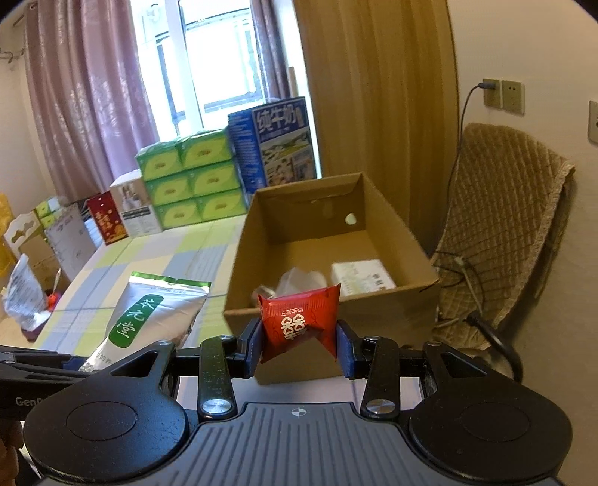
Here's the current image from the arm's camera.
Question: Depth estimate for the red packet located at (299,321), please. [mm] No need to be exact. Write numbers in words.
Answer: one hundred thirty-two millimetres

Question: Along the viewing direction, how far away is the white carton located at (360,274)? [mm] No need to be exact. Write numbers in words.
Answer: three hundred seventy-five millimetres

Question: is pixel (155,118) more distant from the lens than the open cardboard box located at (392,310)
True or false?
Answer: true

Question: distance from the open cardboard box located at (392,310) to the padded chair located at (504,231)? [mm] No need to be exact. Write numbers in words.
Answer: five hundred sixty-seven millimetres

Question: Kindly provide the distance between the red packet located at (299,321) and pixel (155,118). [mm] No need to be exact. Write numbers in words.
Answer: one thousand seven hundred thirty-seven millimetres

